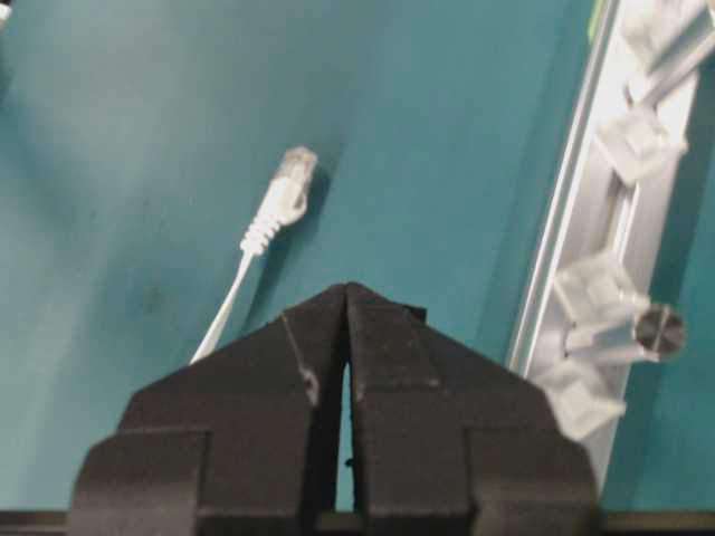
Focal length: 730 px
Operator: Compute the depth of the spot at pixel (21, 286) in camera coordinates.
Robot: Approximately 24.0 cm.
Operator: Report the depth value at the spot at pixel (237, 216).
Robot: Approximately 24.6 cm.
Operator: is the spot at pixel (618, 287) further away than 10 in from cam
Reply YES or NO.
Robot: NO.
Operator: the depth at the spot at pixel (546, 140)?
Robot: Approximately 25.2 cm.
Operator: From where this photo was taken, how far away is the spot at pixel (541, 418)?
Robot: Approximately 8.1 cm.
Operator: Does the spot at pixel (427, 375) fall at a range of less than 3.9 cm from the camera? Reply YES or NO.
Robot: NO.
